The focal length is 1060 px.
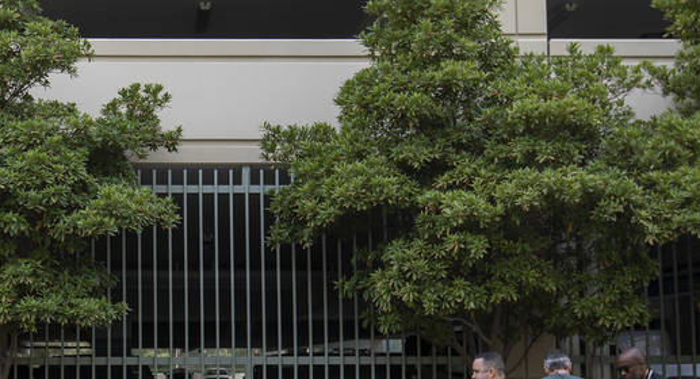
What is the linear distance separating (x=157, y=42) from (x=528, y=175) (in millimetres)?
4541

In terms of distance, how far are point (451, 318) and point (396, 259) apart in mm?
1266

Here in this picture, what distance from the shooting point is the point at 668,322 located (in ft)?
41.4

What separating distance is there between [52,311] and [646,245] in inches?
237

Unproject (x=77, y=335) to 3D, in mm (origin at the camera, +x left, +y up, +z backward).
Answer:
(2924, -1562, -11101)

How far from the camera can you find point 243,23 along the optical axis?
20.7 meters

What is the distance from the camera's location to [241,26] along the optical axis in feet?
68.3

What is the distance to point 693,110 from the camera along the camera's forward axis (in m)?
11.9

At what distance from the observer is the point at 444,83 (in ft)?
34.5

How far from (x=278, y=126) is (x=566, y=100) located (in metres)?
3.02

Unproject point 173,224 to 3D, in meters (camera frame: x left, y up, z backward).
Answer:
(1.77, -0.34, -10.59)

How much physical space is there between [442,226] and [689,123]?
2.65 m

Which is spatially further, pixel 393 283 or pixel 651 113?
pixel 651 113

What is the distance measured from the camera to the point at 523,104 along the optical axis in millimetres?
10193

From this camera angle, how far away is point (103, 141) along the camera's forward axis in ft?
33.9

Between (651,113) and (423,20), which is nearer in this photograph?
(423,20)

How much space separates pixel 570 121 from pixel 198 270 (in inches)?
164

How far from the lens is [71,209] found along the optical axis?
9865mm

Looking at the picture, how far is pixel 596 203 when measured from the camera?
406 inches

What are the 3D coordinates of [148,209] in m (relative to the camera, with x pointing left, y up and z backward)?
(1.89, -0.18, -9.84)
